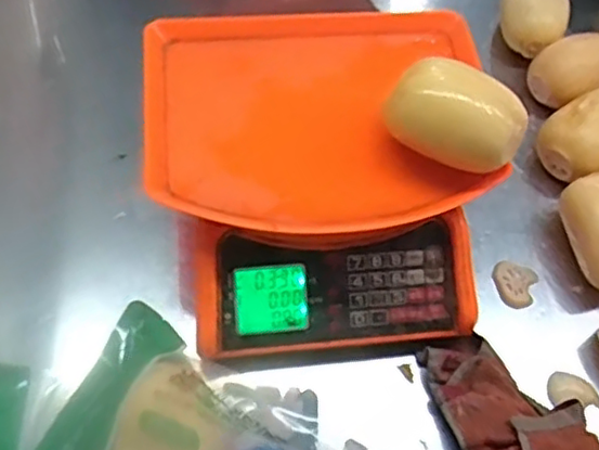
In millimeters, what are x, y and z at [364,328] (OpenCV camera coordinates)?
(54, 86, 574)

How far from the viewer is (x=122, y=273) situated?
164.8cm

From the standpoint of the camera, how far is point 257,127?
581 mm

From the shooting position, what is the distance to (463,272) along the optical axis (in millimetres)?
567

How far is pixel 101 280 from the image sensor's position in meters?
1.633

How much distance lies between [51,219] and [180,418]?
119.8 centimetres

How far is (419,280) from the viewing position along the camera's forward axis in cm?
57.2

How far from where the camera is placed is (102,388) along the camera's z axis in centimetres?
52.6

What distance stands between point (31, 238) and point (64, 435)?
112.8 cm

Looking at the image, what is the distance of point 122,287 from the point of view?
1.649 metres

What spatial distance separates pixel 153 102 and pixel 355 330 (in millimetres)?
248

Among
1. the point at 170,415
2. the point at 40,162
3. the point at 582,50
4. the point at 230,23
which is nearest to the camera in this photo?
the point at 170,415

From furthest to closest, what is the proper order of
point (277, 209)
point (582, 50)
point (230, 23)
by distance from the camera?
point (582, 50) → point (230, 23) → point (277, 209)

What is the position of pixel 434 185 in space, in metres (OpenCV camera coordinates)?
(0.110, -0.032, 0.564)

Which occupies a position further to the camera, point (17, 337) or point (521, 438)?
point (17, 337)

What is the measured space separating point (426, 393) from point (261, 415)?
0.466ft

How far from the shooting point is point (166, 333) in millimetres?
564

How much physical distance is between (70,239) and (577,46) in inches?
47.78

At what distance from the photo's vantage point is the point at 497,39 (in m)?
0.772

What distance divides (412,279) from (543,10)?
355 mm

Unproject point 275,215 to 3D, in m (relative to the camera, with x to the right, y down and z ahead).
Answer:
(-0.018, -0.007, 0.529)

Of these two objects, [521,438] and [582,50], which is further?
[582,50]

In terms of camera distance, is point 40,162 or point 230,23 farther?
point 40,162
